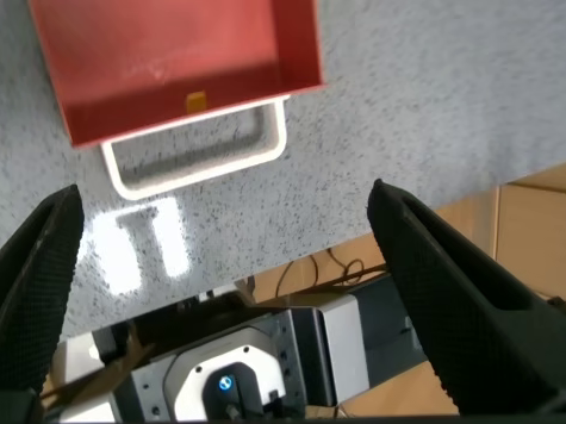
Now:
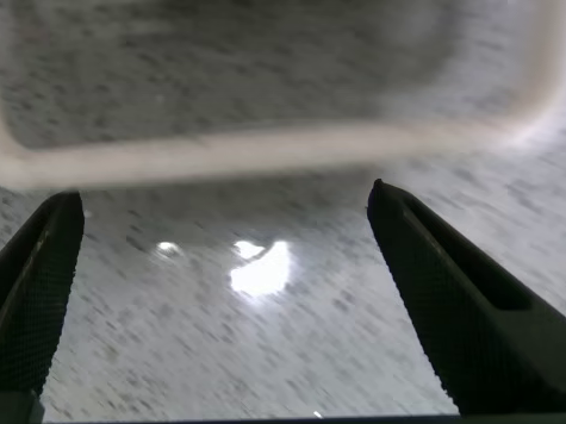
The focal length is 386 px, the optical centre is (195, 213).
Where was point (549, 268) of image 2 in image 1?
[308, 104]
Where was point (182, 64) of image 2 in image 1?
[148, 37]
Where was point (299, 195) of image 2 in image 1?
[206, 88]
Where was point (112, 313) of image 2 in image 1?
[135, 162]
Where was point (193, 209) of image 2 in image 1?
[164, 101]
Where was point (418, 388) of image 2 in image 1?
[276, 172]
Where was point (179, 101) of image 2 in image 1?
[149, 53]
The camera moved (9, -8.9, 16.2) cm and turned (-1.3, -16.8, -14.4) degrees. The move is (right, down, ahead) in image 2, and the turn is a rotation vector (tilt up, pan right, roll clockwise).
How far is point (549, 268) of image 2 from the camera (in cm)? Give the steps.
Match in image 1: (308, 104)
Lens distortion: too large to triangulate
Estimated depth ≈ 14.8 cm
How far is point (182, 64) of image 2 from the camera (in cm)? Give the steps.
Match in image 1: (148, 37)
Lens distortion: small
Corrected for the turn = (148, 37) rotated by (1.3, 16.8, 14.4) degrees = (309, 30)
Parallax in x = 309 - 182 = 127 px
Pixels from centre = 309 - 195 = 114 px
Depth = (focal length * move right - pixels from centre * move ahead) / parallax = (386 * 9 - 114 * 16.2) / 127 = (3474 - 1846.8) / 127 = 1627.2 / 127 = 12.8 cm
